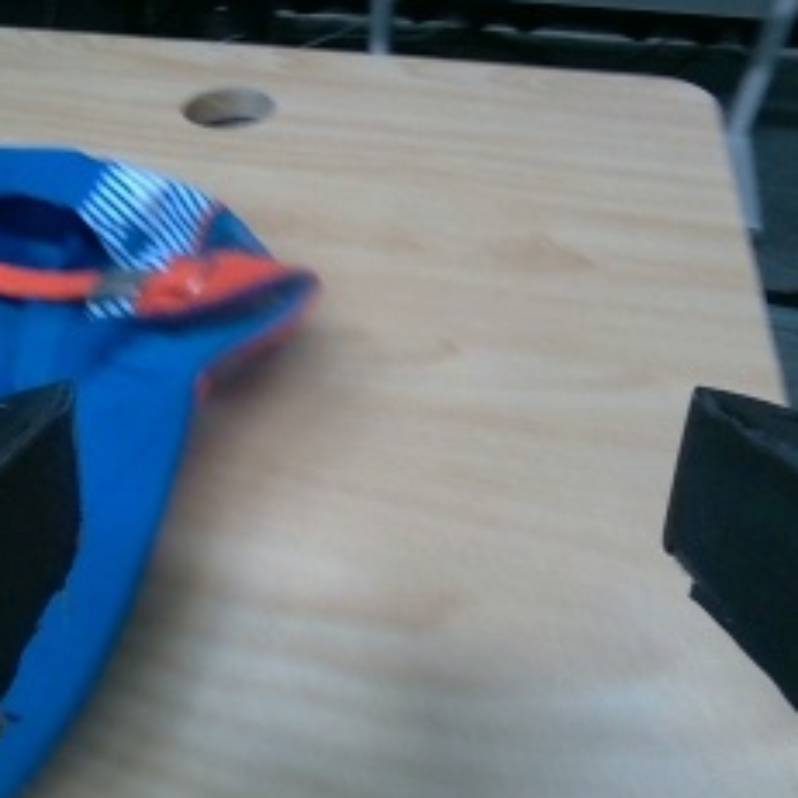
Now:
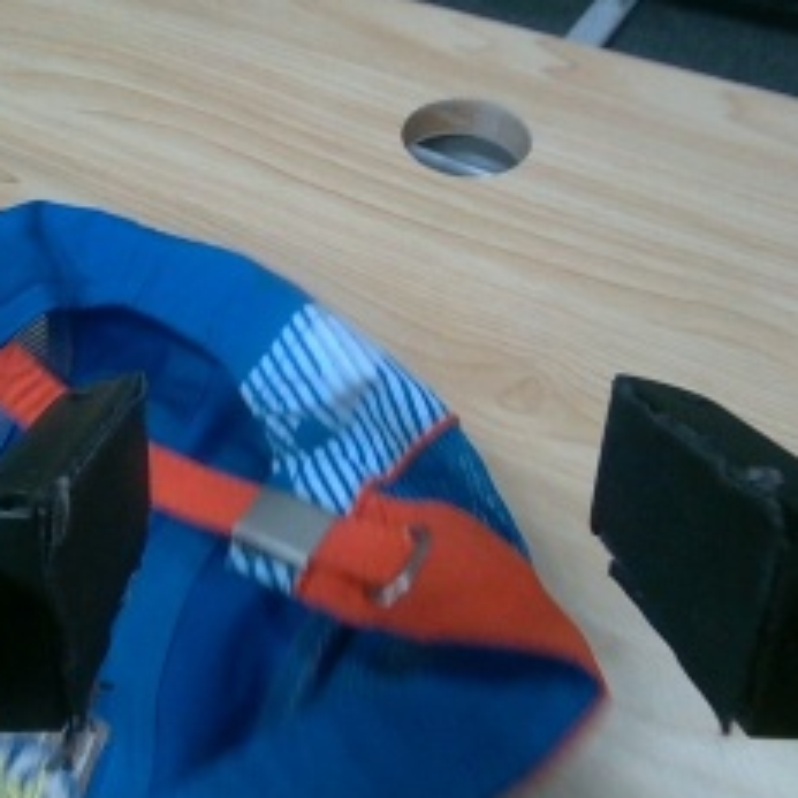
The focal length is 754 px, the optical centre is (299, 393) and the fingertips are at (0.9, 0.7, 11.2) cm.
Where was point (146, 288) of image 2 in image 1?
[6, 180]
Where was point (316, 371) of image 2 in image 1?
[131, 194]
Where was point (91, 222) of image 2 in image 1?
out of view
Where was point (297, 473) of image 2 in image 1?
[129, 267]
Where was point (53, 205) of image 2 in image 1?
out of view
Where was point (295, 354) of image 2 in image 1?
[115, 188]
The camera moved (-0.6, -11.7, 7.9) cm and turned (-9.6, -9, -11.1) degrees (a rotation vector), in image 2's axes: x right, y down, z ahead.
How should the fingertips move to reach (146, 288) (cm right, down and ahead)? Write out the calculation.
In image 1: (6, 180)
Lens distortion: small
With the camera's turn undone = (6, 180) rotated by (9.6, 9, 11.1) degrees = (179, 5)
Disparity in y = 5 - 288 = -283 px
Pixels from centre = 5 - 393 = -388 px
Depth = (focal length * move down - pixels from centre * move ahead) / disparity = (754 * (-11.7) - (-388) * 7.9) / (-283) = (-8821.8 - (-3065.2)) / (-283) = -5756.6 / (-283) = 20.3 cm
Right of the camera = (x - centre x) * depth / focal length = (146 - 299) * 20.3 / 754 = -4.1 cm
Down from the camera = (y - centre y) * depth / focal length = (288 - 393) * 20.3 / 754 = -2.8 cm
From the fingertips = (right, down, depth) - fingertips = (-4.1, -2.8, 20.3) - (0.9, 0.7, 11.2) = (-5.0, -3.5, 9.1) cm
Is that point where the fingertips would close? no
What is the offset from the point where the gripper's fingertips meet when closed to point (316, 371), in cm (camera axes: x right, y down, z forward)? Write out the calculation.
In image 1: (131, 194)
Lens distortion: small
With the camera's turn undone = (131, 194) rotated by (9.6, 9, 11.1) degrees = (300, 38)
Disparity in y = 38 - 371 = -333 px
Pixels from centre = 38 - 393 = -355 px
Depth = (focal length * move down - pixels from centre * move ahead) / disparity = (754 * (-11.7) - (-355) * 7.9) / (-333) = (-8821.8 - (-2804.5)) / (-333) = -6017.3 / (-333) = 18.1 cm
Right of the camera = (x - centre x) * depth / focal length = (316 - 299) * 18.1 / 754 = 0.4 cm
Down from the camera = (y - centre y) * depth / focal length = (371 - 393) * 18.1 / 754 = -0.5 cm
From the fingertips = (right, down, depth) - fingertips = (0.4, -0.5, 18.1) - (0.9, 0.7, 11.2) = (-0.5, -1.2, 6.9) cm
Is that point where the fingertips would close? no
